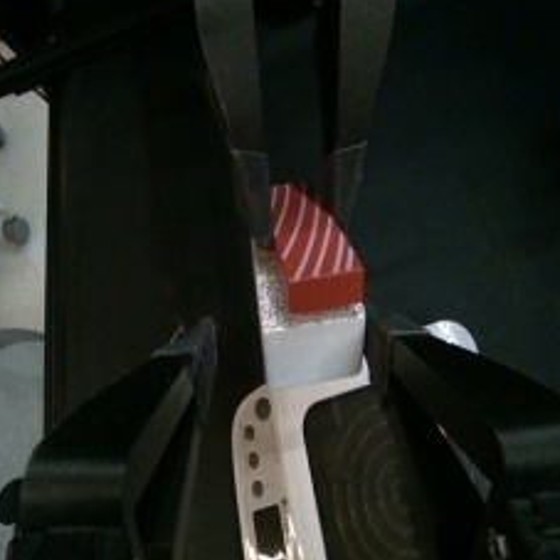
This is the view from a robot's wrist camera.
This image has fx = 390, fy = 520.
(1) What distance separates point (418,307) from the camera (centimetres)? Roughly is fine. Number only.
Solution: 29
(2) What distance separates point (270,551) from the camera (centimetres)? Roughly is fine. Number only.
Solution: 24
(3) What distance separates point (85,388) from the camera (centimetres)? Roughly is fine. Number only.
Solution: 30
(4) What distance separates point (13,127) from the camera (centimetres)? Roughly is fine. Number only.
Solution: 128
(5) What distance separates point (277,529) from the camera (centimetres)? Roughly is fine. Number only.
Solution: 25
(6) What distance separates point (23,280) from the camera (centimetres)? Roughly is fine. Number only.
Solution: 106
